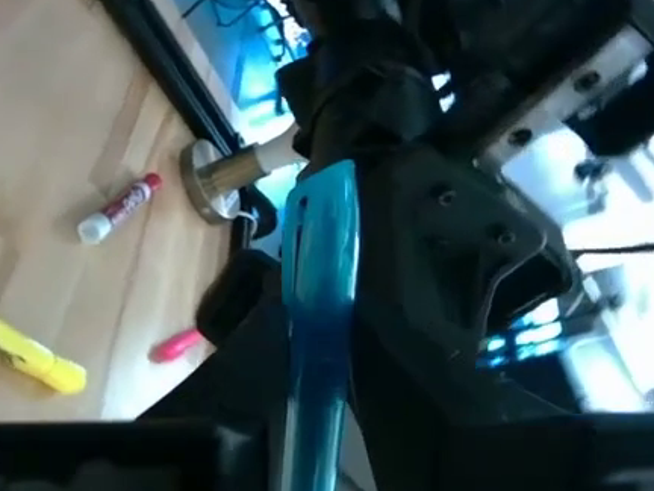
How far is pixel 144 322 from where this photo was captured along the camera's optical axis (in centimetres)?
38.5

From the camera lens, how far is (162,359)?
39.2cm

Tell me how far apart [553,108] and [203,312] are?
0.144 m

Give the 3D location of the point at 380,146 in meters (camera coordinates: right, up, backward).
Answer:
(0.017, 0.032, -0.160)

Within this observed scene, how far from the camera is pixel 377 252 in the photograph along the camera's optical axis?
124mm

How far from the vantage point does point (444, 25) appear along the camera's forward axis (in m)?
0.228

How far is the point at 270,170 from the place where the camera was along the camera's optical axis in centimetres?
54.2

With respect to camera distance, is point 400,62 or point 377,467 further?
point 400,62

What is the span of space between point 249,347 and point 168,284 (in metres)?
0.383

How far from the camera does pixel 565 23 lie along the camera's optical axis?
0.408 feet

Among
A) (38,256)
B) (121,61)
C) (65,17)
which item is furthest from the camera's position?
(121,61)

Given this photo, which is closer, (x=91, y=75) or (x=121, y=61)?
(x=91, y=75)

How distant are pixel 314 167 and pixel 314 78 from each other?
66 mm

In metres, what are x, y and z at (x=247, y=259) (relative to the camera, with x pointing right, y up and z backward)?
(-0.033, -0.006, -0.200)

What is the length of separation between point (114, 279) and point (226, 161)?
0.221 meters

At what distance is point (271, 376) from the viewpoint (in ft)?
0.225

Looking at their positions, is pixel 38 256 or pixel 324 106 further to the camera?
pixel 38 256

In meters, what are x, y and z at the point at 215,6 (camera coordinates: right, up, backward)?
(-0.777, 1.660, -3.318)

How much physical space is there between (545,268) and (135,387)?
0.289m

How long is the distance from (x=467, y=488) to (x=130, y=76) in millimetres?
513

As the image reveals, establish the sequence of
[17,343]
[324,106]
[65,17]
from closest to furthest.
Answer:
[324,106] < [17,343] < [65,17]

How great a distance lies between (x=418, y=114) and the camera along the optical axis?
0.575 ft

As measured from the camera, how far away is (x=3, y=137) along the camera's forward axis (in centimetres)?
29.9
